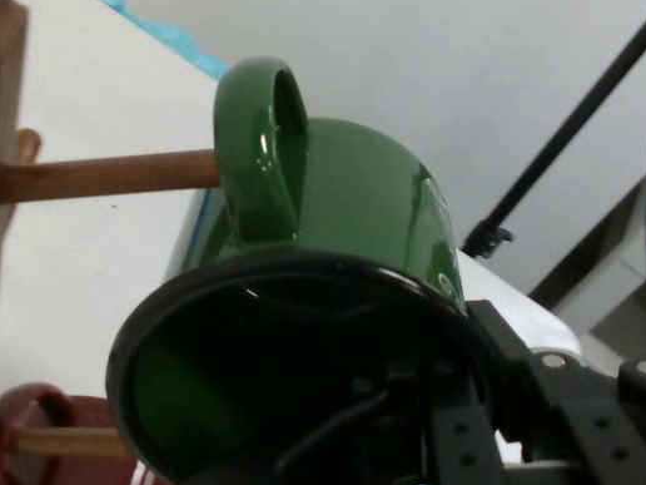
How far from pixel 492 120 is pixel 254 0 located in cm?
35.8

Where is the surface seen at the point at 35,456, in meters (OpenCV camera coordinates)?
(-0.108, 0.081, 0.290)

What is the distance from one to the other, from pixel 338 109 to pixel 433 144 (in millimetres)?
144

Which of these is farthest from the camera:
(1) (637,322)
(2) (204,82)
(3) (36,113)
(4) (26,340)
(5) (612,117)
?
(1) (637,322)

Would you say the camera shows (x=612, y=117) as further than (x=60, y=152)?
Yes

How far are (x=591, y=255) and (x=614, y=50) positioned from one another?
24.05 inches

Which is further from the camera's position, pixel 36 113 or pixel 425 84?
pixel 425 84

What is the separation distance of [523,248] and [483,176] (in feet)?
0.416

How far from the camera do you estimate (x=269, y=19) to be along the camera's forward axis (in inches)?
40.93

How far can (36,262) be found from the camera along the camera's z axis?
504 millimetres

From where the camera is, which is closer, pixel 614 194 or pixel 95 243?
pixel 95 243

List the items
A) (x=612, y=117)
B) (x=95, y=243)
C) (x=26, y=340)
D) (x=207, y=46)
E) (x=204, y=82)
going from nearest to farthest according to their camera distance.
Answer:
(x=26, y=340) < (x=95, y=243) < (x=204, y=82) < (x=612, y=117) < (x=207, y=46)

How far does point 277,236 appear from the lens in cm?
15.1

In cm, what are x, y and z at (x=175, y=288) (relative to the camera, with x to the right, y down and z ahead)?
(-2.8, 0.9, 14.6)

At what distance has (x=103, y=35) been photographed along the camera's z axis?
0.679 metres

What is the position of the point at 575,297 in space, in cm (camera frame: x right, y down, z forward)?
(36.6, 8.0, 109.5)

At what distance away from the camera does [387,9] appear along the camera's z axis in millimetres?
971

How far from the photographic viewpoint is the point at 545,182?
1.018 metres

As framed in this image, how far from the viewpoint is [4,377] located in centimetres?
44.5

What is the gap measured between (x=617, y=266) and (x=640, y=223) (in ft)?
0.215

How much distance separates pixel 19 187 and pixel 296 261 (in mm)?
83

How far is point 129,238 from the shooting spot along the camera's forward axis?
0.547m

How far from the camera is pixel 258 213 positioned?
148mm
